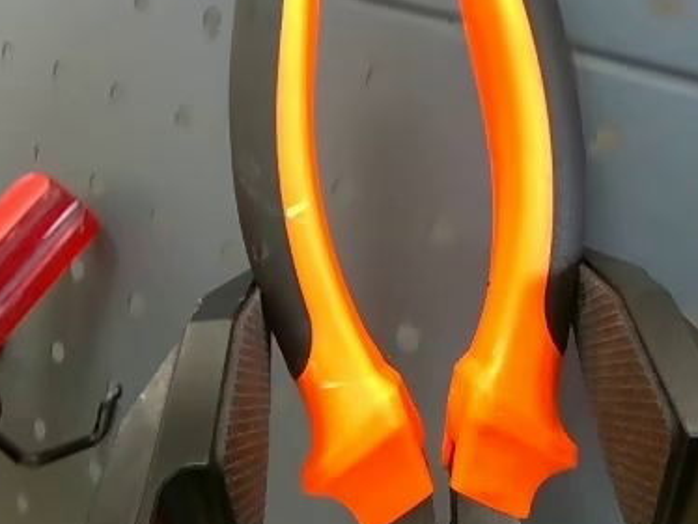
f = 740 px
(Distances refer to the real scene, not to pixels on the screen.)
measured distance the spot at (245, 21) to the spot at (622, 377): 8.6 cm
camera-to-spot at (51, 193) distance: 20.1 cm
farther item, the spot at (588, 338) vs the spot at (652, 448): The spot at (588, 338)
